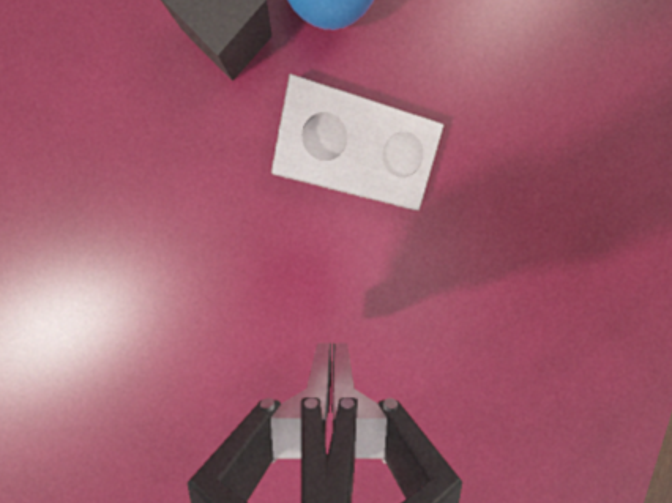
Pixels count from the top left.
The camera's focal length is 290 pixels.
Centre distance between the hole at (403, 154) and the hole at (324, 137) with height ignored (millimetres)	40 millimeters
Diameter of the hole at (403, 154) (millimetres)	22 millimeters
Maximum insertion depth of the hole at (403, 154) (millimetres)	3 millimeters
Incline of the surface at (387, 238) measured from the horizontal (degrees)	0°
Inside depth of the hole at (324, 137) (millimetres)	9 millimeters
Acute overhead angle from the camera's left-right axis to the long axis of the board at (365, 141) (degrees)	13°
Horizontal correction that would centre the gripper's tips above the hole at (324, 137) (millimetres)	106 millimeters
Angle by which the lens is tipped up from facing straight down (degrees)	15°
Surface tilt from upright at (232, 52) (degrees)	1°
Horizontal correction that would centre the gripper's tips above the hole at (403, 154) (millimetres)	106 millimeters
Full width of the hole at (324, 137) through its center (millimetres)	22 millimeters
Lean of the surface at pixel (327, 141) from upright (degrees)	90°
